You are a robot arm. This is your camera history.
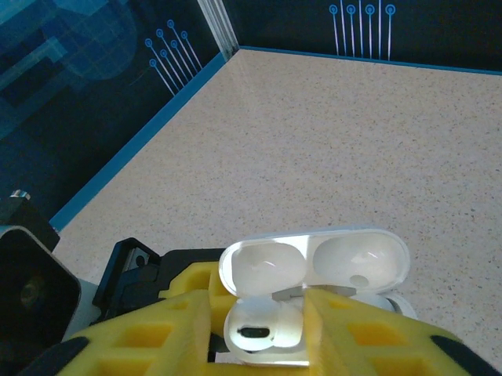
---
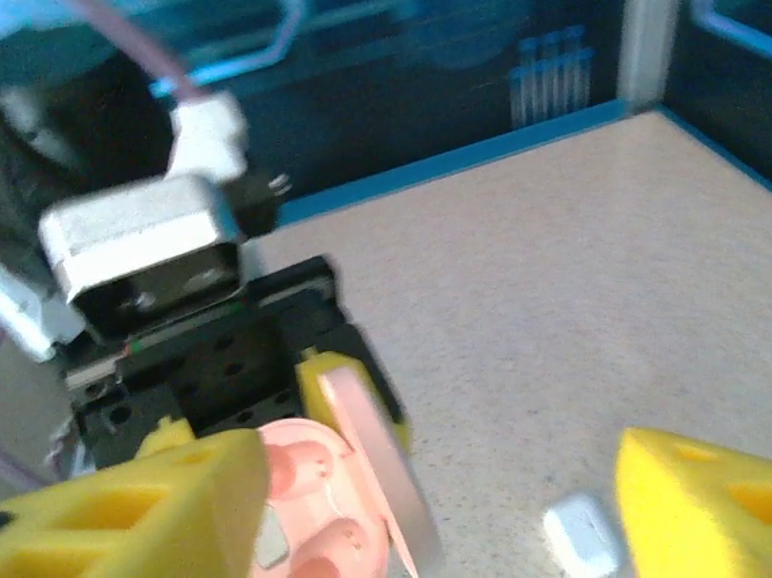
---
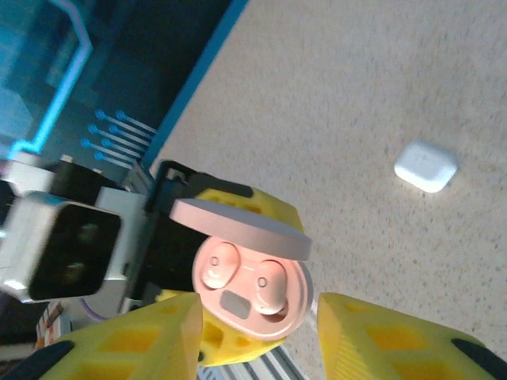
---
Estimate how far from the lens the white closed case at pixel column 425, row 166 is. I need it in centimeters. 33.0 centimeters.
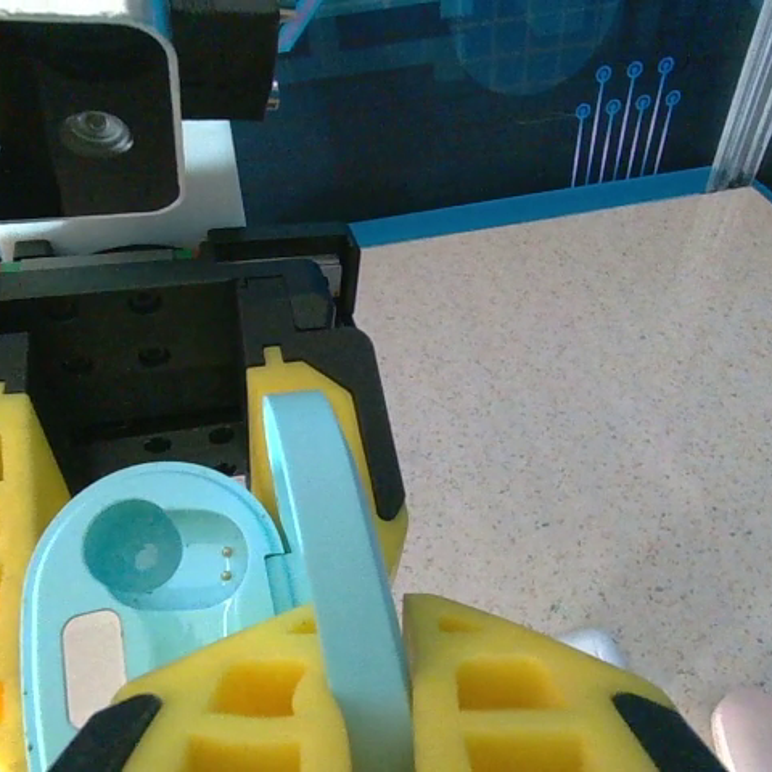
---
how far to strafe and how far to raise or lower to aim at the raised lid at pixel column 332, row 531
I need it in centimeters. 0.6 centimeters to the left; 2.7 centimeters up.
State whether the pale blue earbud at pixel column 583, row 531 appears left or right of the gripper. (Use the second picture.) Right.
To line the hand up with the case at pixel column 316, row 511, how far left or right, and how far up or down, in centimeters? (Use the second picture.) 3.5 centimeters to the left; 6.0 centimeters down.
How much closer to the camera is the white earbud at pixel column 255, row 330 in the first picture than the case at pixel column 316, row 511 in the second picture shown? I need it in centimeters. 5.8 centimeters.
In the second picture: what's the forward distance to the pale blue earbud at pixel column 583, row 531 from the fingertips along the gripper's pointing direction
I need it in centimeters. 19.8 centimeters.
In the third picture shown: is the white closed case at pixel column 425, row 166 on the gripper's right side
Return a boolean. True
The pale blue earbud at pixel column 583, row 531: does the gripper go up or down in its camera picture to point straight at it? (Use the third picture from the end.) Down.
